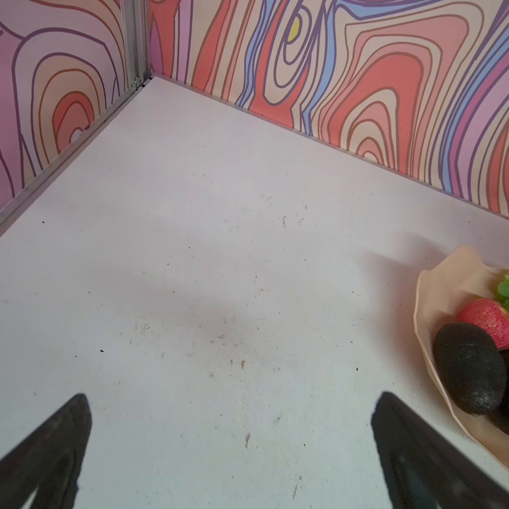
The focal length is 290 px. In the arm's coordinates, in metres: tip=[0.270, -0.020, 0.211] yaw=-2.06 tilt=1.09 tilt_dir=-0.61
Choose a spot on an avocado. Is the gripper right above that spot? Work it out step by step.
Avocado: pixel (465, 350)
Going straight down, the gripper lands at: (177, 445)
Offset right in the image ≈ 0.302 m
Offset up in the image ≈ 0.078 m
Image right, in the arm's axes = (cos(yaw), sin(yaw)) = (cos(-2.06), sin(-2.06)) = (-0.470, -0.883)
Image up, in the arm's axes = (-sin(yaw), cos(yaw)) = (0.883, -0.470)
Move = offset right * image right + offset up * image up = 0.302 * (-0.470, -0.883) + 0.078 * (0.883, -0.470) = (-0.073, -0.303) m
New position = tip + move = (0.270, -0.020) + (-0.073, -0.303) = (0.197, -0.323) m
Length of the move = sqrt((-0.073)^2 + (-0.303)^2) = 0.312 m
Lined up (within 0.02 m)? 0.312 >= 0.02, so no
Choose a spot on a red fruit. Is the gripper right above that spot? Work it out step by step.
Red fruit: pixel (482, 313)
Going straight down, the gripper lands at: (177, 445)
Offset right in the image ≈ 0.362 m
Offset up in the image ≈ 0.126 m
Image right, in the arm's axes = (cos(yaw), sin(yaw)) = (cos(-2.06), sin(-2.06)) = (-0.470, -0.883)
Image up, in the arm's axes = (-sin(yaw), cos(yaw)) = (0.883, -0.470)
Move = offset right * image right + offset up * image up = 0.362 * (-0.470, -0.883) + 0.126 * (0.883, -0.470) = (-0.059, -0.379) m
New position = tip + move = (0.270, -0.020) + (-0.059, -0.379) = (0.211, -0.399) m
Length of the move = sqrt((-0.059)^2 + (-0.379)^2) = 0.384 m
Lined up (within 0.02 m)? 0.384 >= 0.02, so no
